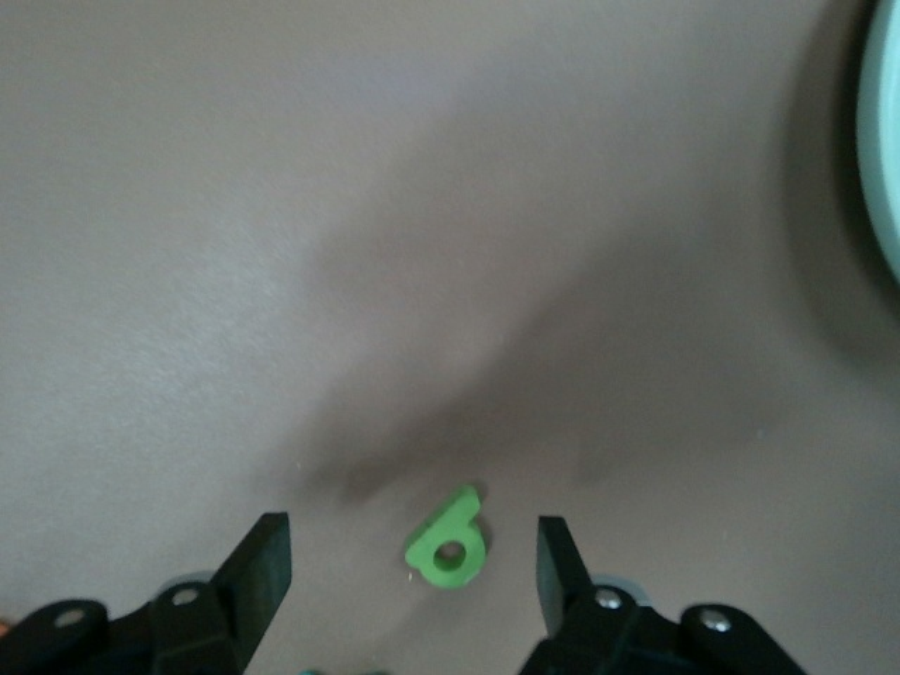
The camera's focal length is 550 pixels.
lateral correction for the blue plate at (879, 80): right
approach-axis distance from the jaw tips to the blue plate: 1 cm
in-hand camera vertical offset from the gripper axis to the blue plate: 14 cm up
